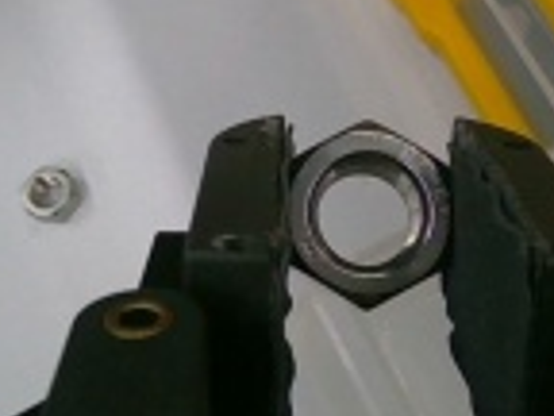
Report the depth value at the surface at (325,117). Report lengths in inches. 14.5 inches
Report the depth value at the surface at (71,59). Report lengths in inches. 15.2 inches
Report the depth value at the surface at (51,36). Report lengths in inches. 15.4 inches
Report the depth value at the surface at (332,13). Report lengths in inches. 15.0 inches
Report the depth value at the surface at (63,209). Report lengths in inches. 14.4 inches
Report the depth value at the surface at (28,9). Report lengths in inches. 15.6 inches
